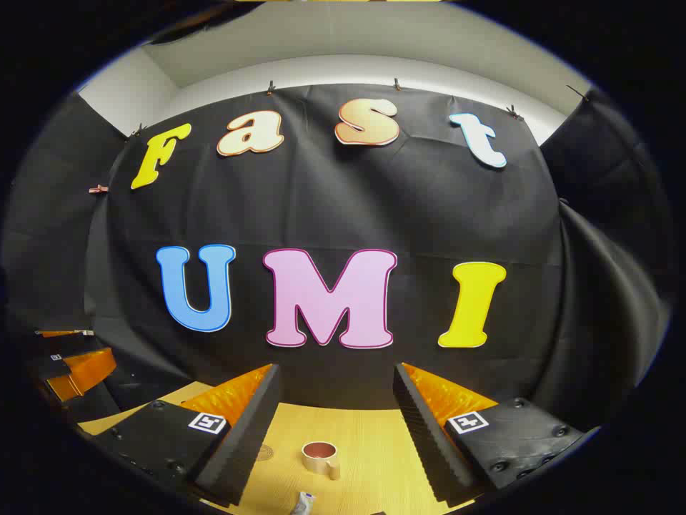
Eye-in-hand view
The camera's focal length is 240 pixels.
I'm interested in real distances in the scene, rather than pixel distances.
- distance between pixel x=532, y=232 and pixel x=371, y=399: 80.3 cm
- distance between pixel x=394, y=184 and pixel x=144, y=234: 86.2 cm
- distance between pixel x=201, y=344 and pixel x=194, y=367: 15.0 cm
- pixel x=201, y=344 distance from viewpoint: 62.8 cm
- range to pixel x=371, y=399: 59.7 cm
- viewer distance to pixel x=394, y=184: 59.2 cm
